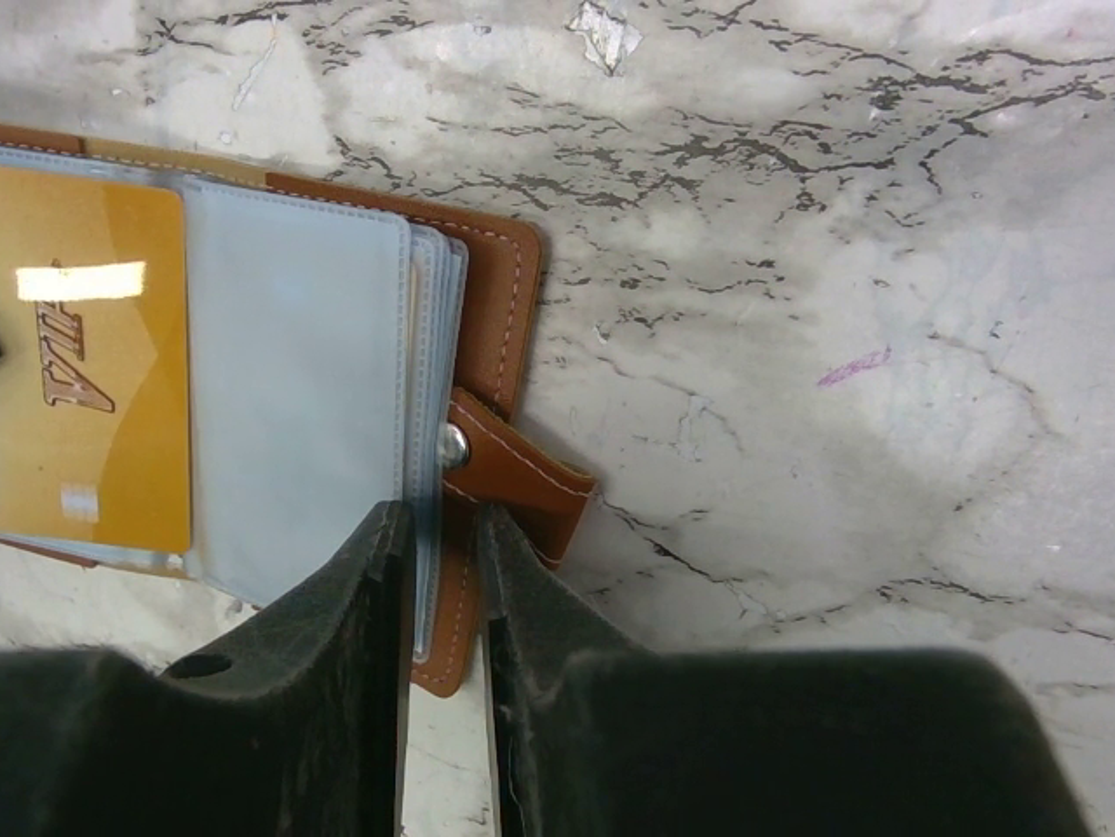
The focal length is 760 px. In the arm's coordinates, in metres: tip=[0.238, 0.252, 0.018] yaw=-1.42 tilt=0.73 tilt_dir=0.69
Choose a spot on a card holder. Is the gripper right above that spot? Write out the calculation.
Card holder: pixel (499, 297)
Where the gripper would land: (446, 518)
Error right in the image ≈ 0.011 m
Error up in the image ≈ 0.043 m
Image right, in the arm's axes = (cos(yaw), sin(yaw)) = (cos(-1.42), sin(-1.42)) = (0.150, -0.989)
Image up, in the arm's axes = (-sin(yaw), cos(yaw)) = (0.989, 0.150)
Move = error right × image right + error up × image up = 0.011 × (0.150, -0.989) + 0.043 × (0.989, 0.150) = (0.044, -0.004) m
Goal = tip + move = (0.238, 0.252) + (0.044, -0.004) = (0.282, 0.248) m
Distance to move = √(0.044² + (-0.004)²) = 0.044 m
Lined up (within 0.02 m)? 0.044 ≥ 0.02, so no
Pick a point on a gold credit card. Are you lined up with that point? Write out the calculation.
Gold credit card: pixel (51, 386)
Where the gripper would land: (446, 518)
Error right in the image ≈ -0.085 m
Error up in the image ≈ 0.023 m
Image right, in the arm's axes = (cos(yaw), sin(yaw)) = (cos(-1.42), sin(-1.42)) = (0.150, -0.989)
Image up, in the arm's axes = (-sin(yaw), cos(yaw)) = (0.989, 0.150)
Move = error right × image right + error up × image up = -0.085 × (0.150, -0.989) + 0.023 × (0.989, 0.150) = (0.010, 0.088) m
Goal = tip + move = (0.238, 0.252) + (0.010, 0.088) = (0.248, 0.340) m
Distance to move = √(0.010² + 0.088²) = 0.089 m
Lined up (within 0.02 m)? 0.089 ≥ 0.02, so no
